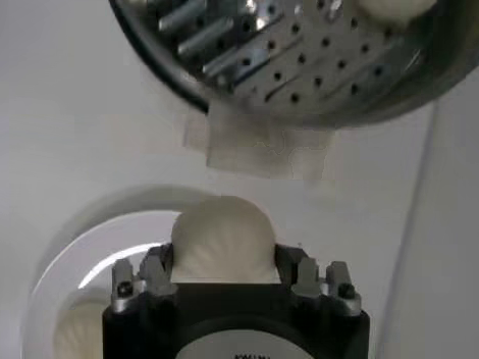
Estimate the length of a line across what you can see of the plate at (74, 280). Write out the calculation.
Real span: about 21.0 cm
Edge pixels: (21, 341), (149, 211)
Span in the image = sqrt((149 - 21)^2 + (341 - 211)^2) = 182 px
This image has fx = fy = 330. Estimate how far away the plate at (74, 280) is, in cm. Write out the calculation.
Distance = focal length * real span / span in the image = 330 * 21.0 / 182 = 38.1 cm
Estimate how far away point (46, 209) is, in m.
0.399
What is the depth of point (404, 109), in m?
0.205
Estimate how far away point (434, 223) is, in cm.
44.4
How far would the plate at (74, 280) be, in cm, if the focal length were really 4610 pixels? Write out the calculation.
Distance = focal length * real span / span in the image = 4610 * 21.0 / 182 = 531.9 cm
